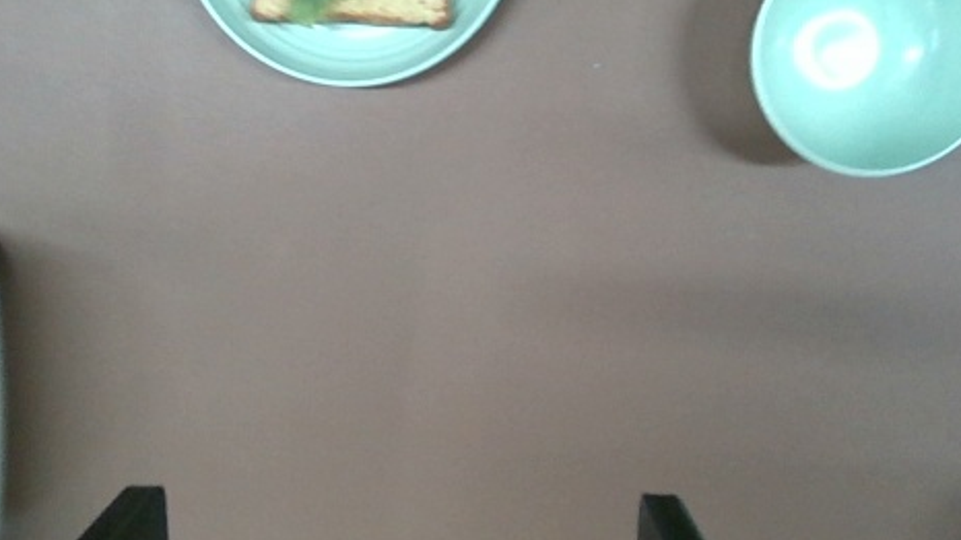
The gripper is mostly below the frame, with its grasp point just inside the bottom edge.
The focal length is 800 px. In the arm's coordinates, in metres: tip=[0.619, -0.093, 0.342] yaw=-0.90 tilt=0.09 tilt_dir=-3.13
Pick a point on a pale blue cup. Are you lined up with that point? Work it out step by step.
Pale blue cup: at (885, 29)
Going straight down, the gripper lands at: (467, 248)
Error right in the picture ≈ 0.243 m
Error up in the picture ≈ 0.128 m
Picture right, in the arm's axes = (cos(yaw), sin(yaw)) = (cos(-0.90), sin(-0.90)) = (0.622, -0.783)
Picture up, in the arm's axes = (-sin(yaw), cos(yaw)) = (0.783, 0.622)
Move = error right · picture right + error up · picture up = 0.243 · (0.622, -0.783) + 0.128 · (0.783, 0.622) = (0.251, -0.111) m
Target = tip + move = (0.619, -0.093) + (0.251, -0.111) = (0.870, -0.204) m
Length of the move = √(0.251² + (-0.111)²) = 0.274 m
Lined up (within 0.02 m)? 0.274 ≥ 0.02, so no
